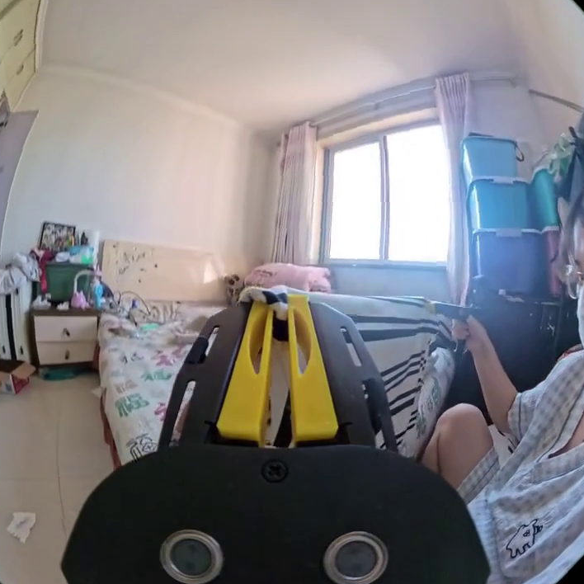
measured depth of the spot at [223, 287]: 2.65 m
camera range to the spot at [408, 218]: 2.00 m
the spot at [192, 283] camera range: 2.37 m
the spot at [478, 251] depth: 1.09 m
the spot at [270, 225] depth estimate: 2.93 m
the spot at [278, 122] depth value: 2.55 m
the spot at [355, 382] depth (from camera): 0.08 m
Distance (the spot at [355, 382], the spot at [192, 283]): 2.55 m
